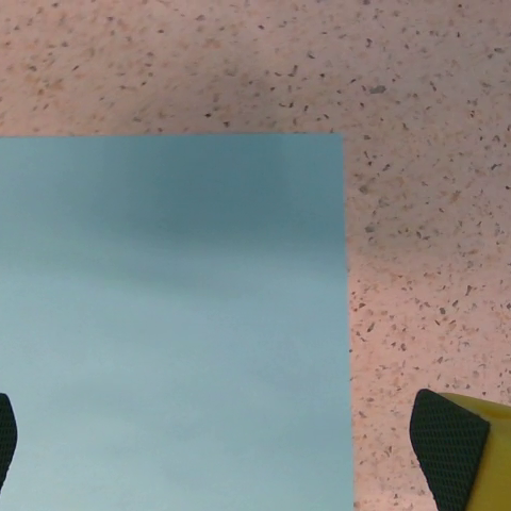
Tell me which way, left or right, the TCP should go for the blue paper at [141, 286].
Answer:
left
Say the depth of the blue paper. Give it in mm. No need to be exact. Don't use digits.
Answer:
one hundred seventy-two millimetres
